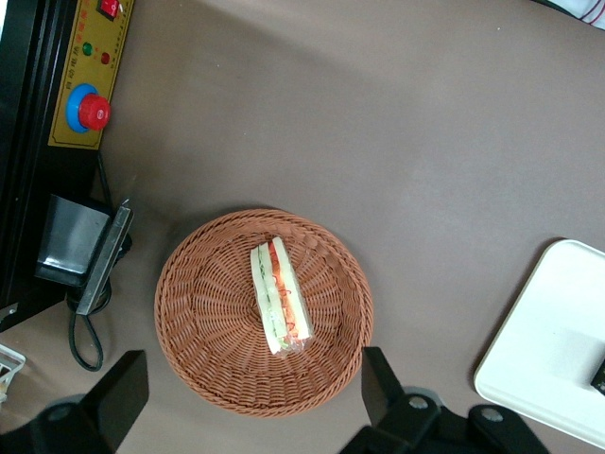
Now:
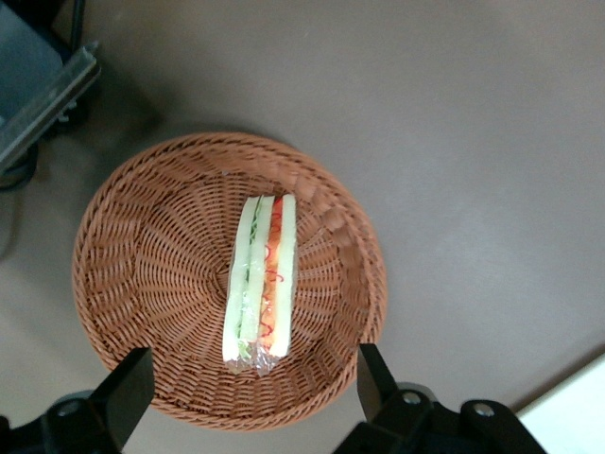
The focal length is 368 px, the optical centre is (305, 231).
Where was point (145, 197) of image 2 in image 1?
[186, 277]
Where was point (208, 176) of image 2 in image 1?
[221, 247]
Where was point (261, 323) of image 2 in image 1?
[286, 323]
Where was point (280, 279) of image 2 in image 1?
[289, 292]
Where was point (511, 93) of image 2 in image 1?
[390, 112]
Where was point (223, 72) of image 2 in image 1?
[204, 178]
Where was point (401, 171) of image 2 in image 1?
[342, 191]
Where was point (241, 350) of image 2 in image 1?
[281, 343]
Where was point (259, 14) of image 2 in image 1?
[211, 135]
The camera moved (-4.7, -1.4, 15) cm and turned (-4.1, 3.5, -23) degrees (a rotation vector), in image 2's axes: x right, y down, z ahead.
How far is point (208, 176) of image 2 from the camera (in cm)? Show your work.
Same point in image 1: (221, 247)
Lens distortion: small
Without the rotation = (221, 247) rotated by (4.1, -3.5, 23) degrees = (203, 182)
Disparity in y = 182 − 176 = 6 px, too small to triangulate
Depth ≈ 35.3 cm
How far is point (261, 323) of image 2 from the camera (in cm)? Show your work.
Same point in image 1: (286, 323)
Lens distortion: small
Without the rotation = (286, 323) rotated by (4.1, -3.5, 23) degrees = (235, 278)
Disparity in y = 278 − 323 = -45 px
Pixels from centre = 278 − 231 = 47 px
Depth = (focal length × move down − pixels from centre × move ahead) / disparity = (368 × (-1.4) − 47 × 15) / (-45) = (-515.2 − 705) / (-45) = -1220.2 / (-45) = 27.1 cm
